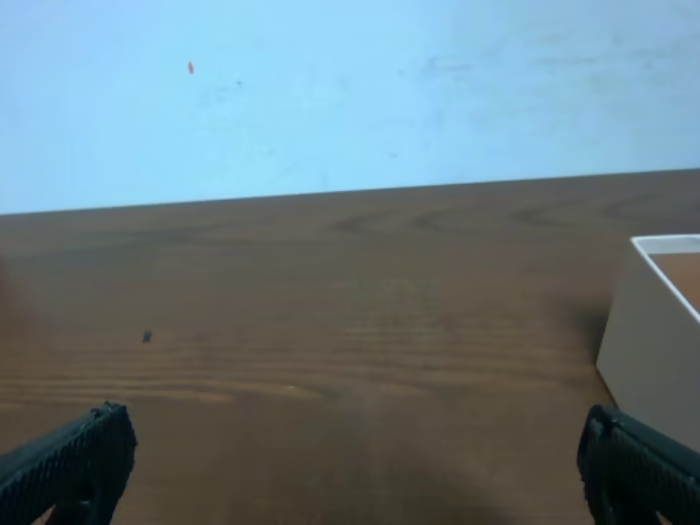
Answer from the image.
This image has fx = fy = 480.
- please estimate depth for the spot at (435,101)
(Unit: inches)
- 21.7 inches
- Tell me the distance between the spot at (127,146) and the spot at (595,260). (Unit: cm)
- 54.2 centimetres
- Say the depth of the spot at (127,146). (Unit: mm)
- 583 millimetres
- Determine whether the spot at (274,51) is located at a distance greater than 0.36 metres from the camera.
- yep
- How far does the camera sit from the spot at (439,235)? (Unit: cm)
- 49.7 centimetres
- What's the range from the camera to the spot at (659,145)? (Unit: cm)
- 57.4 centimetres
